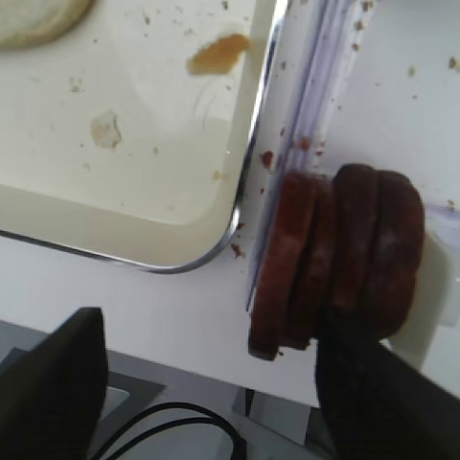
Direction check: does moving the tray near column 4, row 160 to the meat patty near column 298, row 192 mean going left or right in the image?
right
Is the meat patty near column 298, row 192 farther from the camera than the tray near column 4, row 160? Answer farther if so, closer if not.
closer
